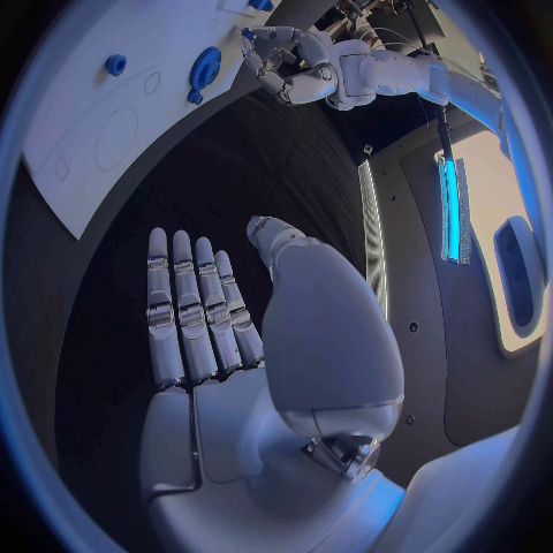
the spot at pixel [400, 286] depth from viewpoint - 137 cm.
depth at the spot at pixel [395, 168] - 175 cm.
the spot at pixel [361, 194] camera distance - 228 cm.
range to the spot at pixel [377, 199] - 197 cm.
distance between the spot at pixel [357, 131] and the spot at pixel [361, 194] - 93 cm.
